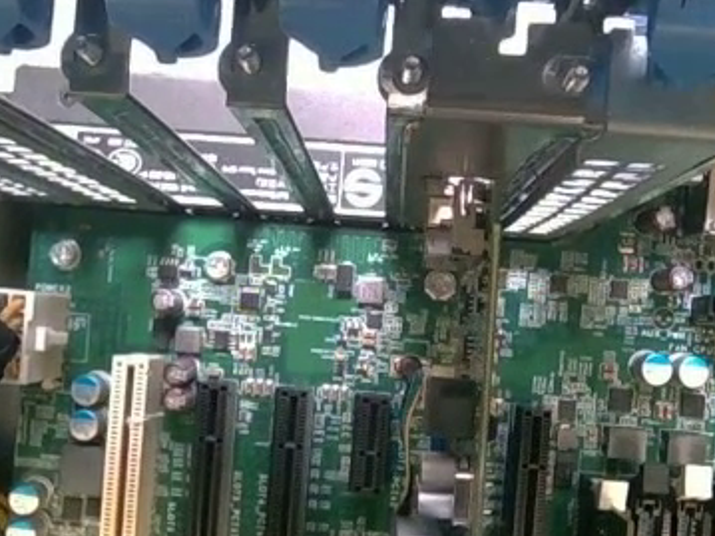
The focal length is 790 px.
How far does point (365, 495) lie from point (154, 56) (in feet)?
0.460

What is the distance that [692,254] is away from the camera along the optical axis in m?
0.205

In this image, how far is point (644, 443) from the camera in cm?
20.1

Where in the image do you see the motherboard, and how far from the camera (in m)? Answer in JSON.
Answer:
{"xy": [618, 415], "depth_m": 0.204}

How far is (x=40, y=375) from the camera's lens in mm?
196

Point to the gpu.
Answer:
[475, 495]

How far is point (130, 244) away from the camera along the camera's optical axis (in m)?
0.212

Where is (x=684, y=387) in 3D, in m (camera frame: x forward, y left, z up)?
(0.204, -0.086, -0.031)

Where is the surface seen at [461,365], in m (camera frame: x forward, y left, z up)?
(0.206, -0.027, -0.026)

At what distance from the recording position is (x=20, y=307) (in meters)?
0.187

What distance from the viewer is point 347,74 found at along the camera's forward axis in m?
0.102

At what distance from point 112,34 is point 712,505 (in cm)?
17.2

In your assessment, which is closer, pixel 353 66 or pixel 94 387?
pixel 353 66

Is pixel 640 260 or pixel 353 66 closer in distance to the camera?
pixel 353 66

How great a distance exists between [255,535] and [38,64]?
0.459 ft

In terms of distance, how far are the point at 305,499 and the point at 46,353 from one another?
0.251 ft

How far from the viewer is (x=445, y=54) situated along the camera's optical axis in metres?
0.100

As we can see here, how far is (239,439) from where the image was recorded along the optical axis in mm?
207
